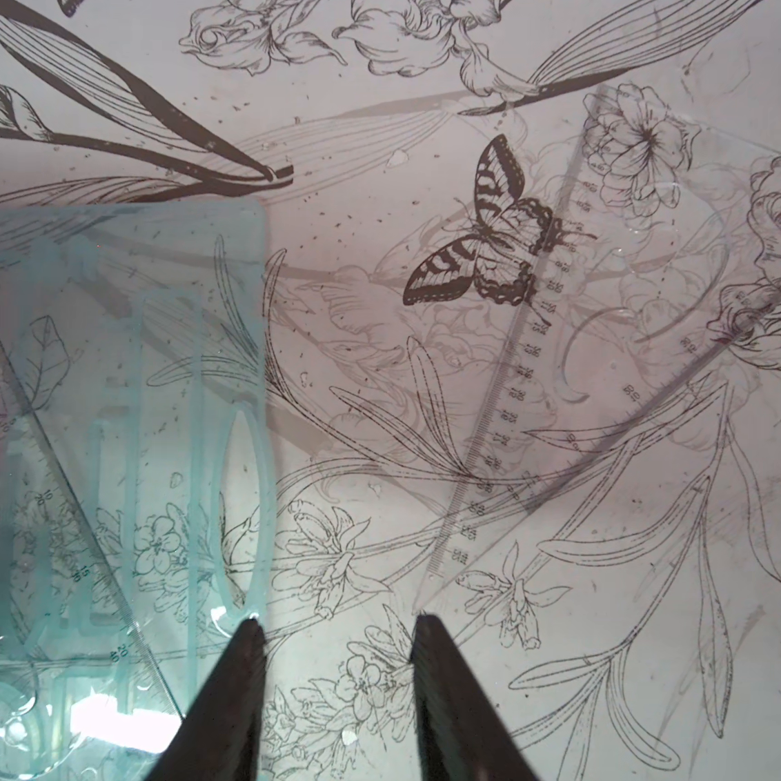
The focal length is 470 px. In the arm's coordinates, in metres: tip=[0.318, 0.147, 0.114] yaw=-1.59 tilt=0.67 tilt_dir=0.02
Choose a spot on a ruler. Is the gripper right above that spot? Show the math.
Ruler: at (573, 399)
Going straight down, the gripper lands at: (348, 562)
Gap right in the picture ≈ 0.100 m
Gap up in the picture ≈ 0.066 m
Picture right, in the arm's axes = (cos(yaw), sin(yaw)) = (cos(-1.59), sin(-1.59)) = (-0.019, -1.000)
Picture up, in the arm's axes = (-sin(yaw), cos(yaw)) = (1.000, -0.019)
Move = gap right × picture right + gap up × picture up = 0.100 × (-0.019, -1.000) + 0.066 × (1.000, -0.019) = (0.064, -0.101) m
Target = tip + move = (0.318, 0.147) + (0.064, -0.101) = (0.382, 0.046) m
Distance to move = √(0.064² + (-0.101)²) = 0.120 m
Lined up (within 0.02 m)? 0.120 ≥ 0.02, so no
